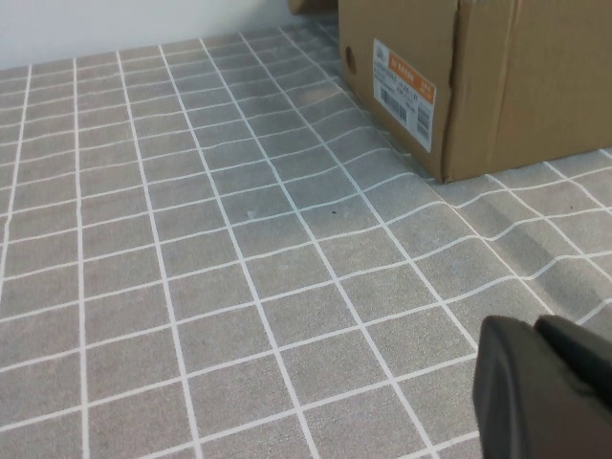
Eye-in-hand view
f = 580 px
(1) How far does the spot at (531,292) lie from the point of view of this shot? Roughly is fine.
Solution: Approximately 33 cm
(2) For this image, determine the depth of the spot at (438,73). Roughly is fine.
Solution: Approximately 38 cm
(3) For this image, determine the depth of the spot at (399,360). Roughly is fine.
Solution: Approximately 30 cm
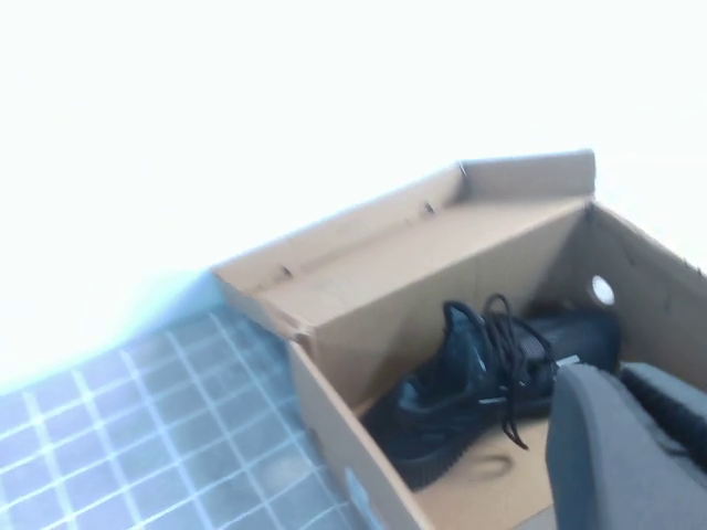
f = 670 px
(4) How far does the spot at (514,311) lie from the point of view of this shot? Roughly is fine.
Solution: Approximately 64 cm
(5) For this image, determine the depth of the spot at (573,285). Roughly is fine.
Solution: Approximately 67 cm
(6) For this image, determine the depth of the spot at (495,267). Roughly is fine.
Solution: Approximately 59 cm
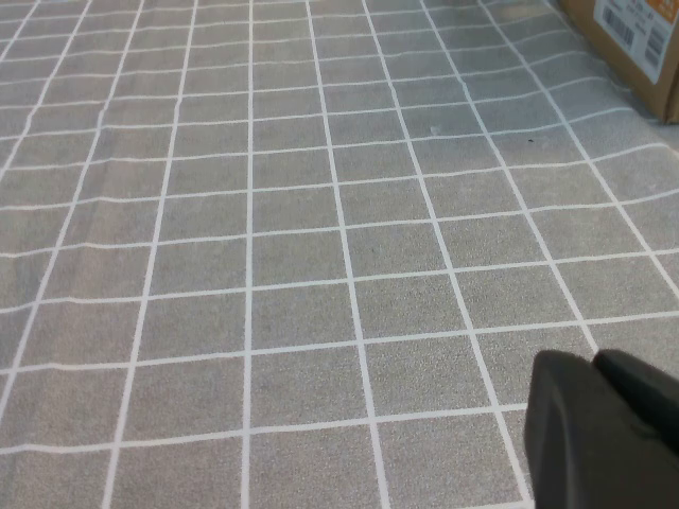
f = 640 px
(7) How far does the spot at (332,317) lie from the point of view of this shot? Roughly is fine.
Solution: Approximately 30 cm
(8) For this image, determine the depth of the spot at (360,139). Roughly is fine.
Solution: Approximately 41 cm
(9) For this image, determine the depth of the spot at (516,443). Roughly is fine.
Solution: Approximately 25 cm
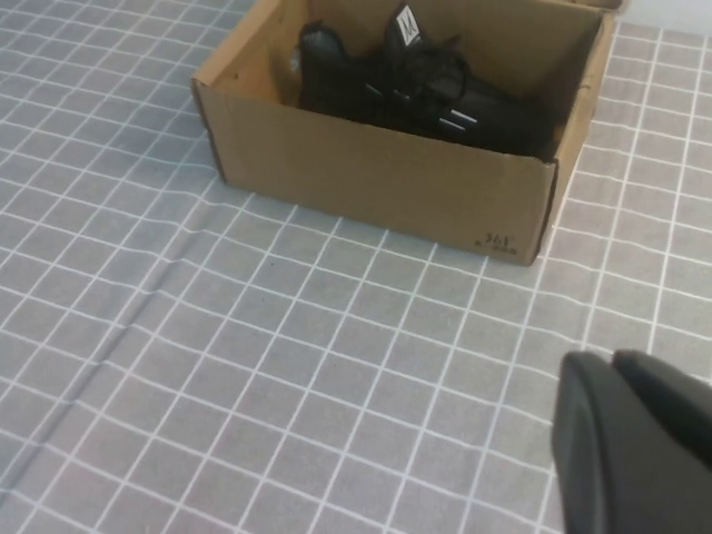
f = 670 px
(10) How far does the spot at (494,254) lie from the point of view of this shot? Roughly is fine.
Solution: Approximately 59 cm
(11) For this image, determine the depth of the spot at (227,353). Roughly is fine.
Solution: Approximately 56 cm
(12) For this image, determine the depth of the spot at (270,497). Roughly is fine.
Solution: Approximately 48 cm
